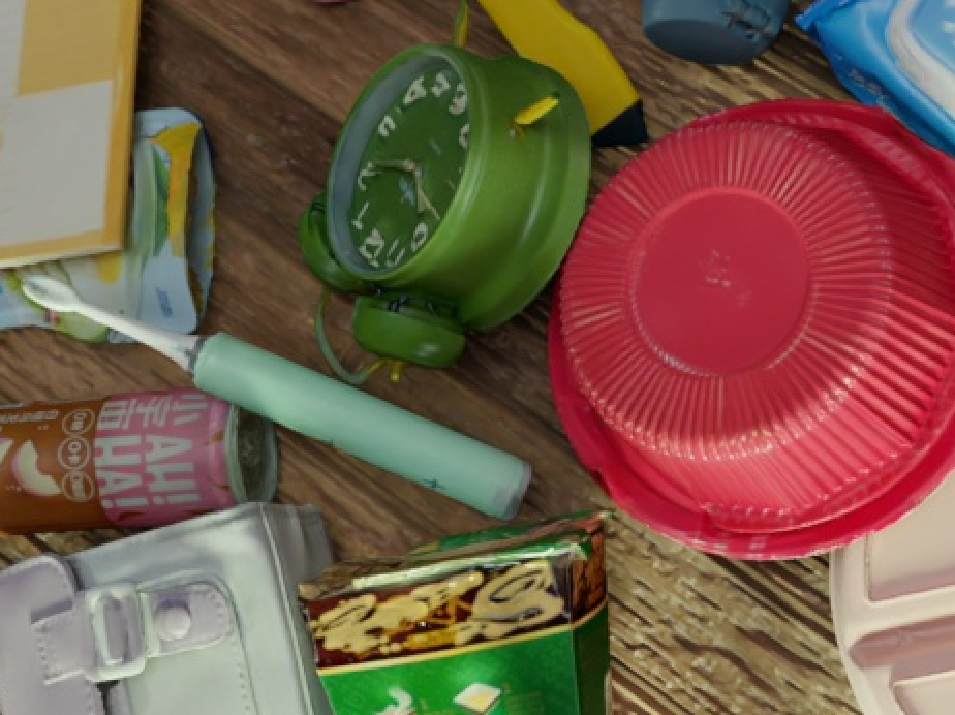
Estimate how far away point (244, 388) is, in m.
0.764
